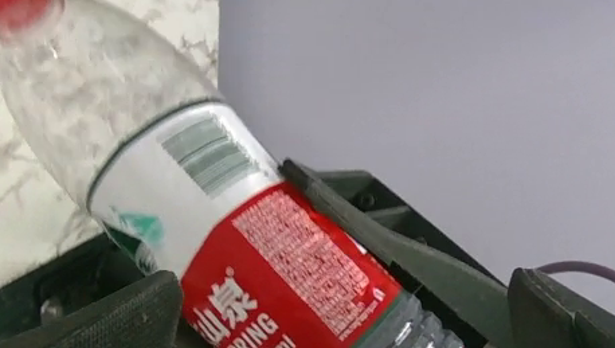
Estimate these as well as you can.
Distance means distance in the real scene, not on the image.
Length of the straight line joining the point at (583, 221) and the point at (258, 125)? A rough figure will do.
My estimate is 49 centimetres.
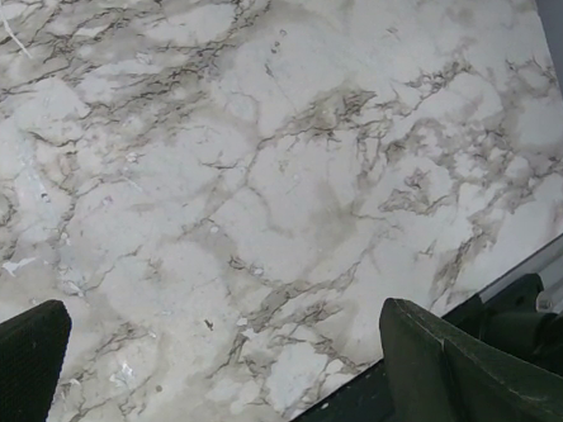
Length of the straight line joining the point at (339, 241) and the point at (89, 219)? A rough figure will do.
My estimate is 20 centimetres.
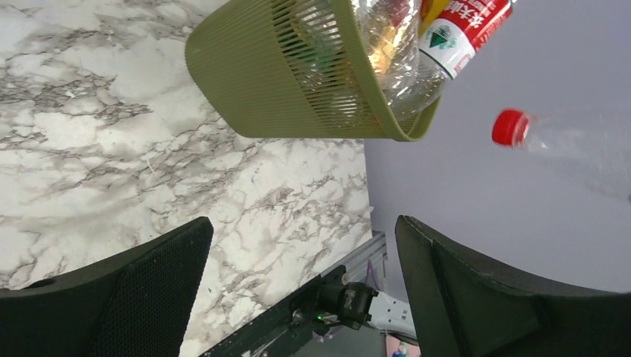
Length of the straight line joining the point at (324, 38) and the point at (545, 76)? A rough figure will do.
My estimate is 56 centimetres.
